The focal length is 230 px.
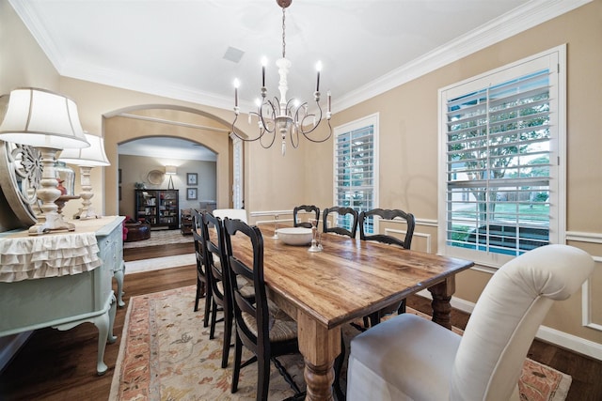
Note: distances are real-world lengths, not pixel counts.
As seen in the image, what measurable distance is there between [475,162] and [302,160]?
2.84 meters

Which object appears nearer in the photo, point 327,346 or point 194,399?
point 327,346

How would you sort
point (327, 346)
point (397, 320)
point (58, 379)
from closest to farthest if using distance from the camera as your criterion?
point (327, 346) < point (397, 320) < point (58, 379)

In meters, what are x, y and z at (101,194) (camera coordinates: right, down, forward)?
(-2.45, -0.07, 2.88)

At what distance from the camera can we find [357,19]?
2039 mm

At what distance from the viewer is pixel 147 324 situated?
2.17 m

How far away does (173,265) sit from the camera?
13.3 feet

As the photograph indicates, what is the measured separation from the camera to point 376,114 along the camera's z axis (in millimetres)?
3197

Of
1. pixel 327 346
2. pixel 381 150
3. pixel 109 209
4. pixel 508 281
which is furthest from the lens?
pixel 109 209

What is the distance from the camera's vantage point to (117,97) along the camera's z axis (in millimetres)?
2975

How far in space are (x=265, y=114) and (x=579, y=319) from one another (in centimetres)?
439

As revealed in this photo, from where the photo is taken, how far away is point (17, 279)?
1.28m

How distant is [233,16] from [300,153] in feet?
8.77

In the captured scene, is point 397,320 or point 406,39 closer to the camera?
point 397,320

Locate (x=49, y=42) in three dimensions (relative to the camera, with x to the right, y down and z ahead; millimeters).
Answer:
(-2458, -1544, 2293)

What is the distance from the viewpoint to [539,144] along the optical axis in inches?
75.1

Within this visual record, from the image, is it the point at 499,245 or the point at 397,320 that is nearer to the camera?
the point at 397,320

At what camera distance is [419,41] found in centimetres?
235

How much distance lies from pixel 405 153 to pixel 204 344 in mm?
2853

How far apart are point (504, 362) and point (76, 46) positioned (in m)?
3.94

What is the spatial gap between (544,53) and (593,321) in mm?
2060

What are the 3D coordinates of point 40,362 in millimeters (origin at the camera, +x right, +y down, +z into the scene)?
(-1836, 1149, 1657)

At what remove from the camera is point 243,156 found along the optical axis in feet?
14.1
